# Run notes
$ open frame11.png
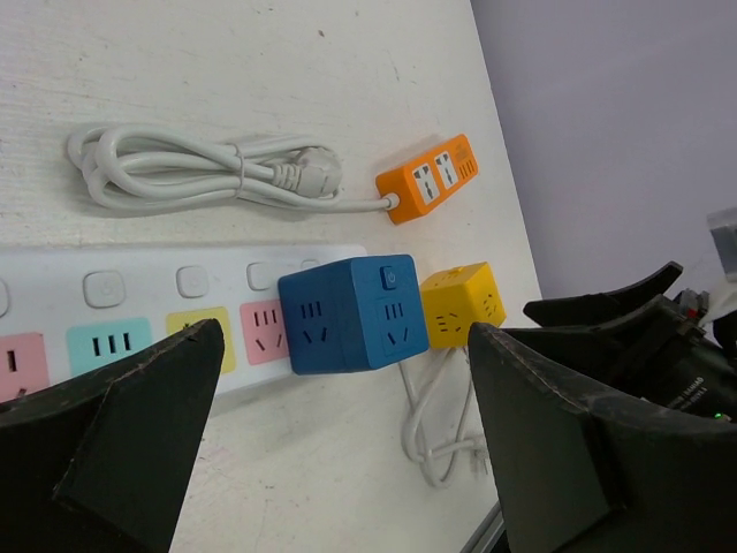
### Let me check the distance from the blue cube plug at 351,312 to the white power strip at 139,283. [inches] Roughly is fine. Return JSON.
{"value_in": 4}

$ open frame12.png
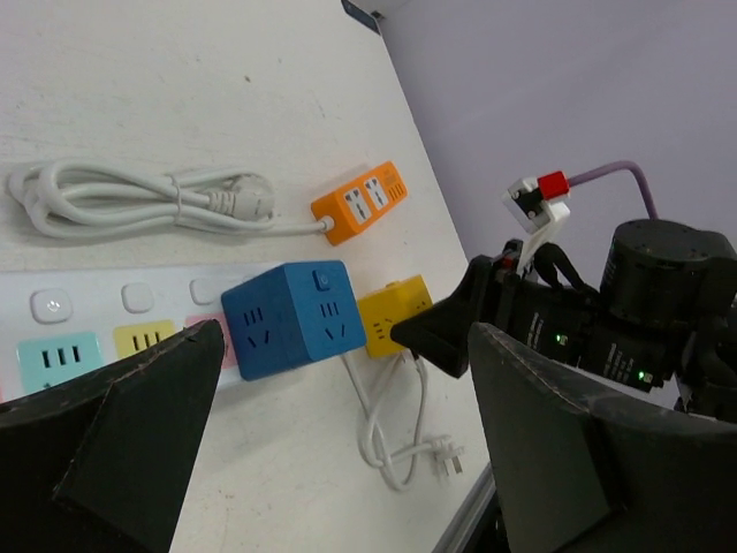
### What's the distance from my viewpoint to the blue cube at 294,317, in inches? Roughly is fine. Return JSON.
{"value_in": 10}

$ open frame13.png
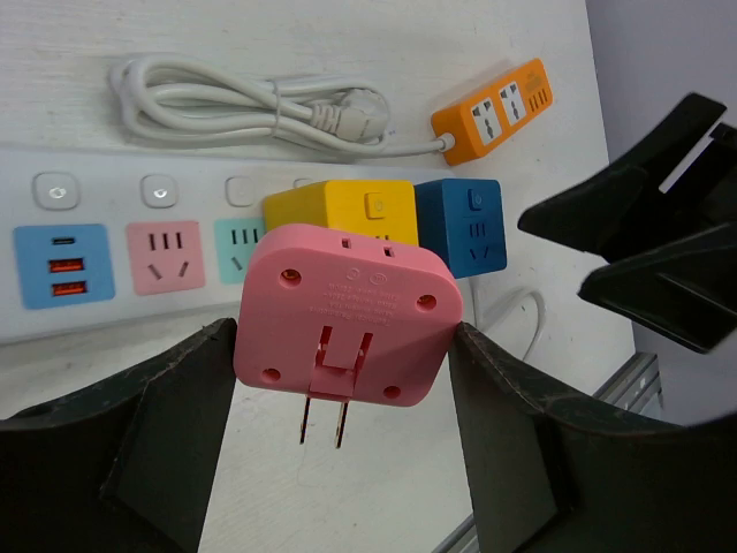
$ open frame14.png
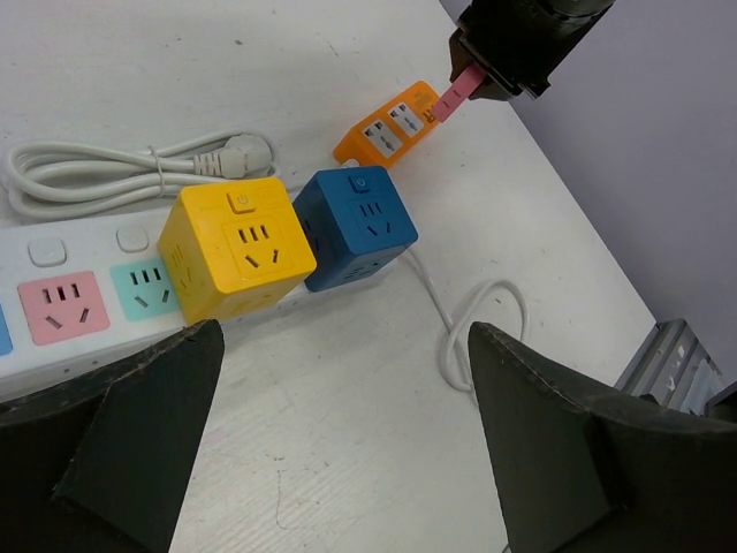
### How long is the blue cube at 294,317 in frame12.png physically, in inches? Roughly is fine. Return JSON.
{"value_in": 3}

